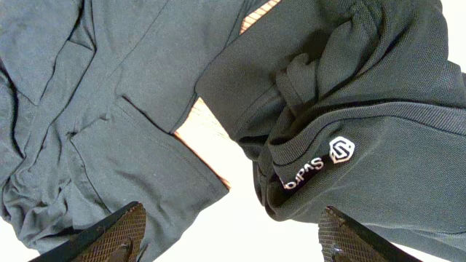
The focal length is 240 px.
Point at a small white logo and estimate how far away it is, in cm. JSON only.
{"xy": [342, 145], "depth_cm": 14.5}
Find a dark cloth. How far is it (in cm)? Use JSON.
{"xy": [337, 71], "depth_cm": 15.3}
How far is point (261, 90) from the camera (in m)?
0.211
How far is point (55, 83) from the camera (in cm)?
27.4
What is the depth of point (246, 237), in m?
0.263
